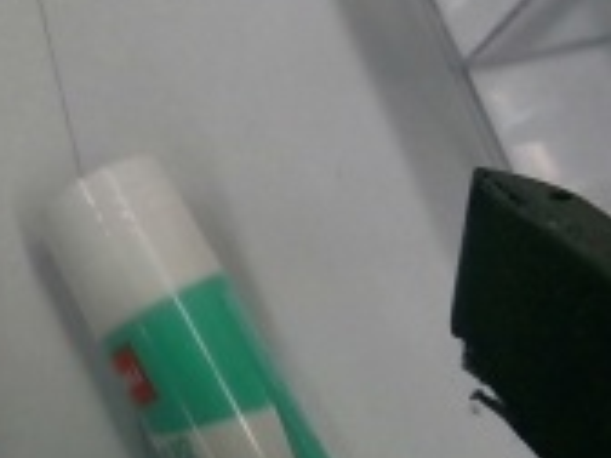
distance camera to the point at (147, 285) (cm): 12.8
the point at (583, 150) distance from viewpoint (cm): 18.9
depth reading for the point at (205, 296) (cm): 13.0
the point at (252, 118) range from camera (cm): 17.1
